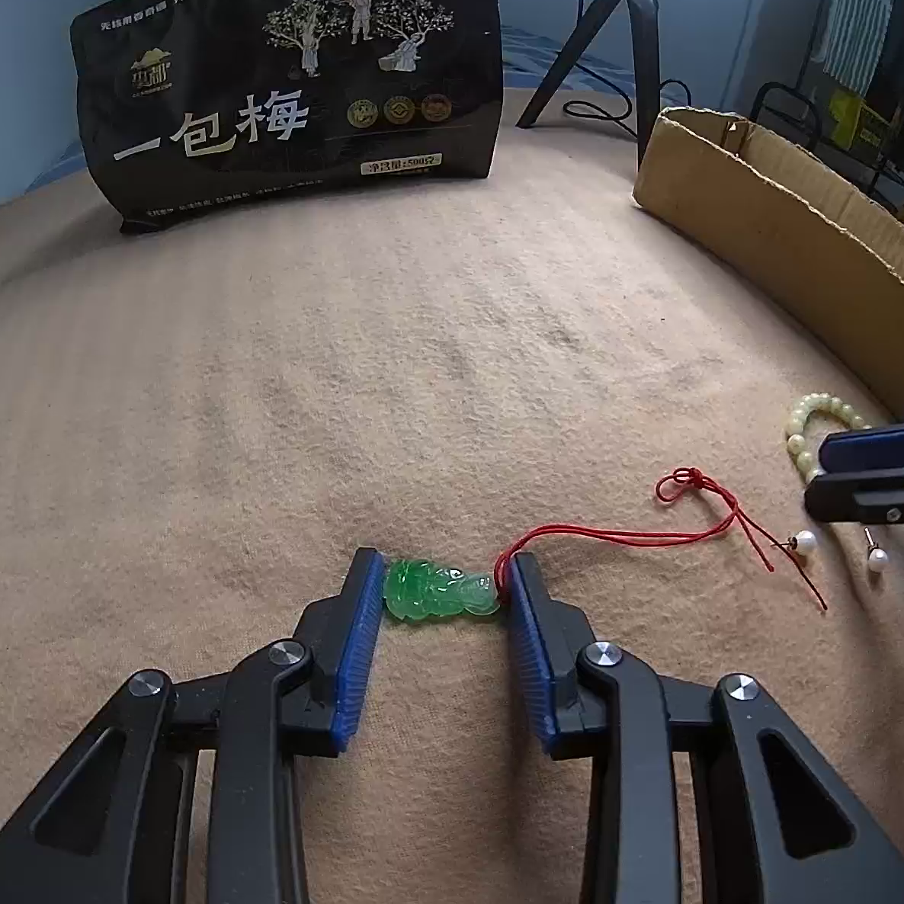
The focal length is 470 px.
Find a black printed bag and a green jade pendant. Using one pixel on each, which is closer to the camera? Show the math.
Black printed bag: pixel (295, 95), depth ≈ 18.6 cm
Green jade pendant: pixel (440, 592), depth ≈ 11.6 cm
Comparison: 11.6 < 18.6
Closer: green jade pendant
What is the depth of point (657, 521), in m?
0.129
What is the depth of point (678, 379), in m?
0.161
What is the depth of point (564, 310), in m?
0.178
